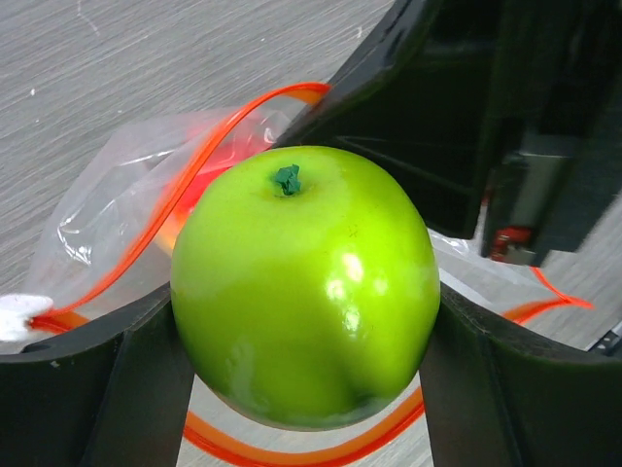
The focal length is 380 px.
depth of pixel column 436, row 159
Give it in mm. No need to be exact. Reply in plain English.
Its depth is about 111 millimeters.
Taking 100 millimeters as the threshold, is pixel column 522, row 446 beyond it from the camera?
No
Could you tell me how far apart pixel column 569, row 239 and pixel column 436, row 159 really are in mm? No need to be exact. Reply in plain English.
Looks like 40 millimeters.
Please compute the straight-line distance between pixel column 522, row 446 and pixel column 430, row 175. Give it in mm. No need to be exact. Reply in plain English.
I'd say 71 millimeters.
Pixel column 120, row 213 — depth in mm? No need to be exact. Reply in plain English.
I'd say 325 millimeters.
